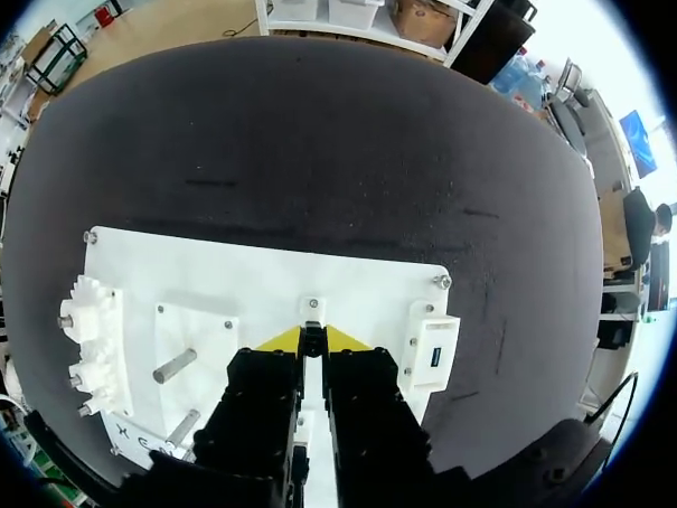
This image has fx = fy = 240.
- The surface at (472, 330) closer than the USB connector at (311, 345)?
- No
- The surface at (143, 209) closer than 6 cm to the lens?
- No
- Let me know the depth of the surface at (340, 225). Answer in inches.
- Roughly 6.1 in
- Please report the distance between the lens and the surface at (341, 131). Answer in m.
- Roughly 0.162 m
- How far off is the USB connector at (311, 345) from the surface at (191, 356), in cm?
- Roughly 7.9 cm
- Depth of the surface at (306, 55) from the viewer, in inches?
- Roughly 6.5 in
